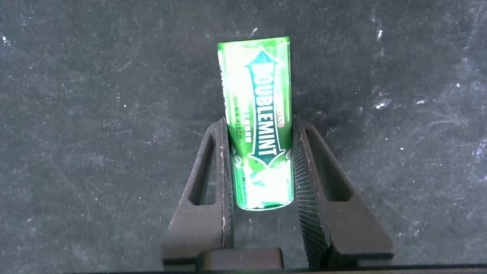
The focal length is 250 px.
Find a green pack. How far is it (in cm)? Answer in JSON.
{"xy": [254, 60], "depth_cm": 9.9}
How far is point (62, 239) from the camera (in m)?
0.142
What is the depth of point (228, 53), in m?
0.098
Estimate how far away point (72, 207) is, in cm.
13.6
